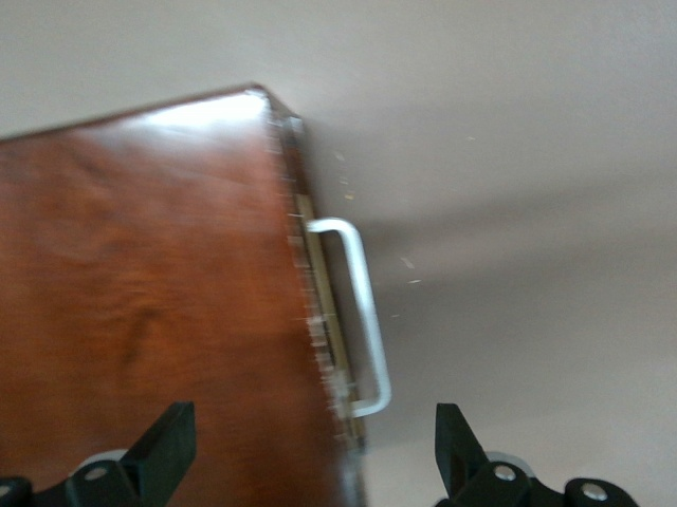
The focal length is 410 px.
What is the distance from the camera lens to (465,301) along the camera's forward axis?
482mm

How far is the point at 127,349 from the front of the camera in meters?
0.259

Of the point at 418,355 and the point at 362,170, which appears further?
the point at 418,355

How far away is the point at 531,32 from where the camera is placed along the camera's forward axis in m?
0.406

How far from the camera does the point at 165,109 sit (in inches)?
8.82

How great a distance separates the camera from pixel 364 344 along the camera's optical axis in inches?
19.42

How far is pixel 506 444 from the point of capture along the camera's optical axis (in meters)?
0.535

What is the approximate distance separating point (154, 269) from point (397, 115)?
0.954 feet

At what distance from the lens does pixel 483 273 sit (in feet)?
1.552

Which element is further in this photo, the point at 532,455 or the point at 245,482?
the point at 532,455

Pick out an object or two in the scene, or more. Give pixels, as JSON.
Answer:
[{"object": "handle", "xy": [368, 314]}]

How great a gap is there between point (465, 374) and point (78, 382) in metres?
0.411

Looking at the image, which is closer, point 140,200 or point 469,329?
point 140,200

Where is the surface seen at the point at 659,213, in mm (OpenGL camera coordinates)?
(358, 50, -457)

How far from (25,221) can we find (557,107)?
1.548ft

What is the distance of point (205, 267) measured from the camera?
0.811 ft

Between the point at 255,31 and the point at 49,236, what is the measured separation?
27.9 cm

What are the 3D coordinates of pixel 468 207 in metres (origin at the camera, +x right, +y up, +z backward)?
(0.139, 0.056, -0.452)
